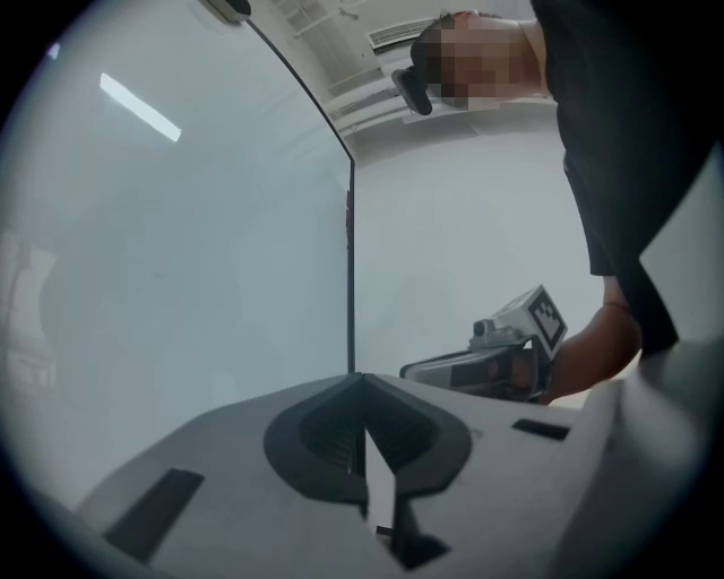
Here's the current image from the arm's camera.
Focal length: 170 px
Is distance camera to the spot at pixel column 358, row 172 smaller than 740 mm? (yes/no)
no

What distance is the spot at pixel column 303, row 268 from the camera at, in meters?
Somewhere near 0.217 m.

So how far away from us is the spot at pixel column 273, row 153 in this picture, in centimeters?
17.7 cm, roughly.

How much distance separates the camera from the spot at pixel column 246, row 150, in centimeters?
Depth: 13.9 cm.

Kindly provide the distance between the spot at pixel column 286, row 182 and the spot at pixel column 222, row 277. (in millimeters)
Estimated: 159 mm.

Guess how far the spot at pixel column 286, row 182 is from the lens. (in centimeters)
Around 20.0 cm.

